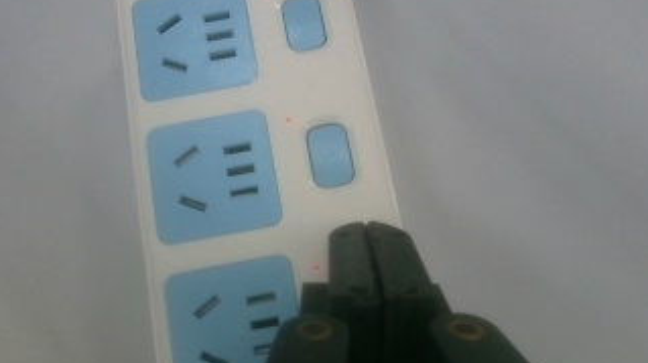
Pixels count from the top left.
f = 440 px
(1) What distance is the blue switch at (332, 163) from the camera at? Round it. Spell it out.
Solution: Twelve centimetres.
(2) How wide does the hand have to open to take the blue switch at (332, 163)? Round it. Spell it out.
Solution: One centimetre.
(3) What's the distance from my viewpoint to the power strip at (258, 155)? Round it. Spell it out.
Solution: Twelve centimetres.
